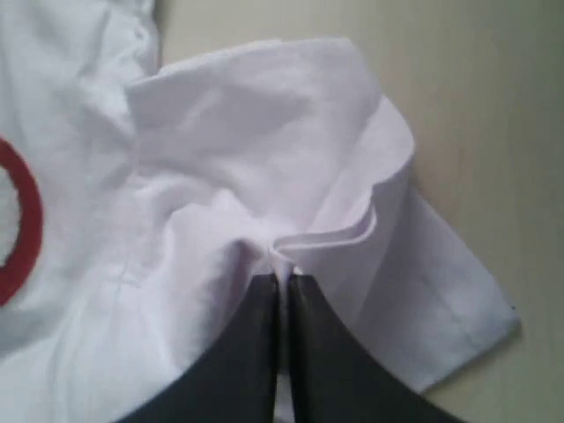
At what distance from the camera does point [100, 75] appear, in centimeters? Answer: That's 20.3 cm.
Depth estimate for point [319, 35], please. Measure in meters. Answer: Looks like 0.203 m.
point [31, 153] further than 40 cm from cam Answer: No.
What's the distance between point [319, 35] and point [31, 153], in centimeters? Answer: My estimate is 14.3 cm.
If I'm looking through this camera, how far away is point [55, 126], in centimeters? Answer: Somewhere near 20.0 cm.
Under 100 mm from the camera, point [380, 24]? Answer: No.
